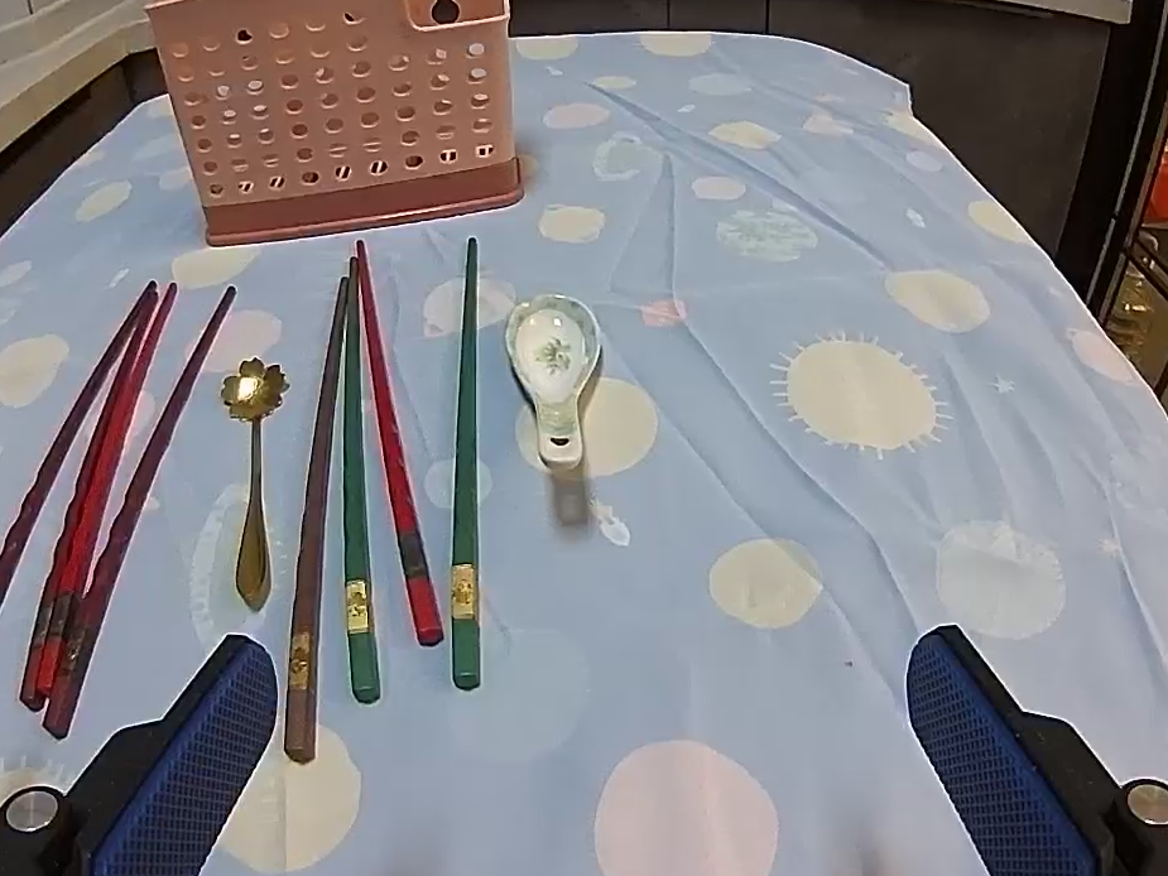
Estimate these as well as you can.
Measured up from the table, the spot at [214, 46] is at 11.4 centimeters.
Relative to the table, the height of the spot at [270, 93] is 8.2 centimeters.
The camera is 19.6 centimeters above the table.
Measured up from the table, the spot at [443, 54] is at 8.8 centimeters.
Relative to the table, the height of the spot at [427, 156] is 3.3 centimeters.
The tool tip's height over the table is 8.0 centimeters.
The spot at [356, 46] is 9.9 centimeters above the table.
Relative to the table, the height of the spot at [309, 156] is 4.2 centimeters.
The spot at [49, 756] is 0.0 centimeters above the table.
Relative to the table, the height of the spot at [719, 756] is 0.0 centimeters.
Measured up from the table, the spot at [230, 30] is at 12.0 centimeters.
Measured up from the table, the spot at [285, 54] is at 10.1 centimeters.
